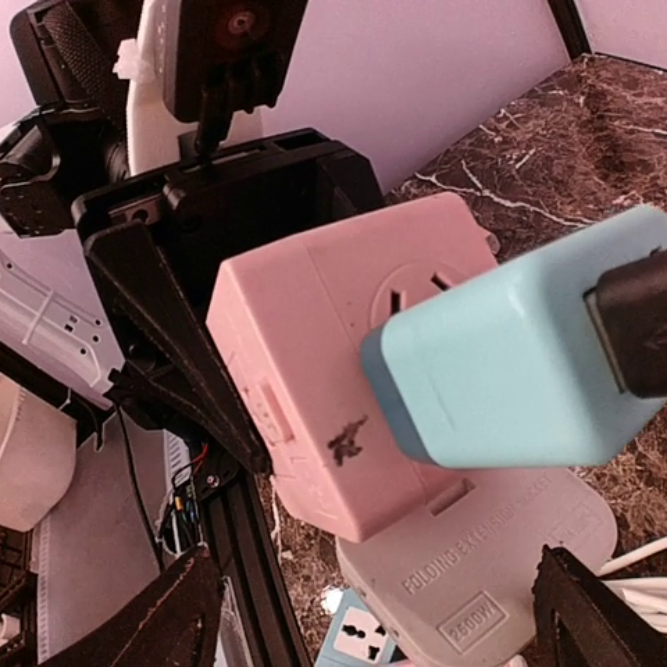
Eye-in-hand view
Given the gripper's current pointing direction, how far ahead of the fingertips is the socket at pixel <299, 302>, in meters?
About 0.018 meters.
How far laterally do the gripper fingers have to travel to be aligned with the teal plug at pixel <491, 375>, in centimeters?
Approximately 1.3 centimeters right.
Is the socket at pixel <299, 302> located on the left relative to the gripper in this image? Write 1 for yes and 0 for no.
1
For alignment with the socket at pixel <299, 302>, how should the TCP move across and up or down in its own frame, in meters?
It's 0.015 meters left and 0.056 meters up.
